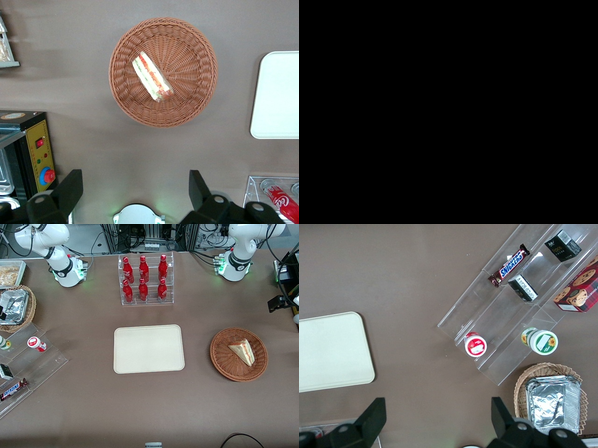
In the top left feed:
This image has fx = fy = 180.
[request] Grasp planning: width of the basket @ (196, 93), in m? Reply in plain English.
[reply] The breadth of the basket @ (196, 93) is about 0.290 meters.
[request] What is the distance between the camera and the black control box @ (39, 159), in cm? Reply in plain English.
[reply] The estimated depth of the black control box @ (39, 159) from the camera is 56.3 centimeters.
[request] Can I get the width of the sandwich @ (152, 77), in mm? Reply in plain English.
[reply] The true width of the sandwich @ (152, 77) is 54 millimeters.
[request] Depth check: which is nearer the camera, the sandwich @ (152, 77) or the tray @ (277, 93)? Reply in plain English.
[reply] Looking at the sandwich @ (152, 77) and the tray @ (277, 93), the camera sits closer to the sandwich.
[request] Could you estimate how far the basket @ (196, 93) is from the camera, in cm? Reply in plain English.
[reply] The basket @ (196, 93) is at a depth of 53.4 centimeters.
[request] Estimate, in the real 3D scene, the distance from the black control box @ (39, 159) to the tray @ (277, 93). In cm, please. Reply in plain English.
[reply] Taking depth into account, the black control box @ (39, 159) and the tray @ (277, 93) are 75.4 centimeters apart.
